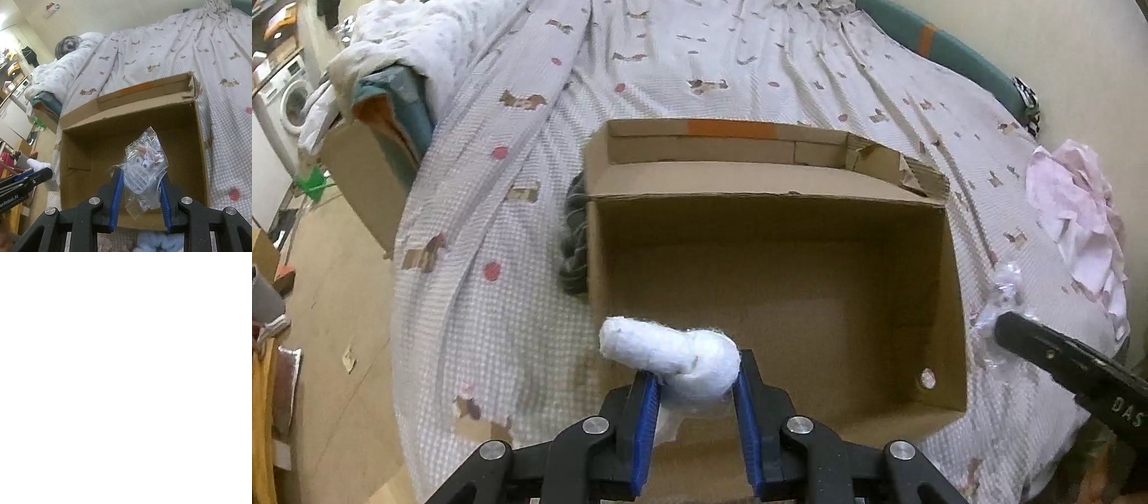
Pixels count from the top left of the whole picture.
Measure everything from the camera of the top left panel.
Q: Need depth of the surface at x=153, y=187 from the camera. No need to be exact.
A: Maybe 4 in.
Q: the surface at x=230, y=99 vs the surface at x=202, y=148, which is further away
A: Farther: the surface at x=230, y=99
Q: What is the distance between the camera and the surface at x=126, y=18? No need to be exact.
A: The surface at x=126, y=18 sits about 51 in away.
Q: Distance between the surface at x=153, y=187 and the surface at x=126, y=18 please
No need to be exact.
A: Roughly 67 in.
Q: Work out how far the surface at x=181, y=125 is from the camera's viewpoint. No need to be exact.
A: Looks like 11 in.
